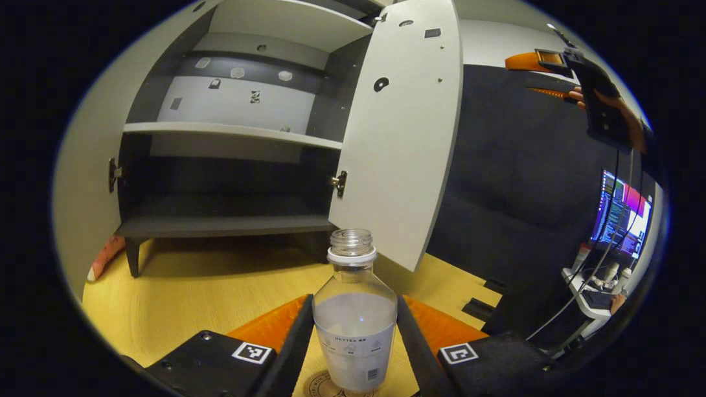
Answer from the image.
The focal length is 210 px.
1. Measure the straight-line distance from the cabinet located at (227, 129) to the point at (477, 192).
1284 mm
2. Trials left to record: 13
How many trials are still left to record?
13 trials
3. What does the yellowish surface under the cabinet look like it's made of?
Light wood
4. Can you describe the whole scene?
A gripper with orange and black parts is holding a clear, open container in front of a cabinet with its doors open. The cabinet's shelves look mostly empty. On the right, there is a dark wall area, a lit screen and a hand holding another orange and black device.
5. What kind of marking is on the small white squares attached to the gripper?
Each white square has a black, blocky code-like marker printed on it.
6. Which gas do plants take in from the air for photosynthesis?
Carbon dioxide
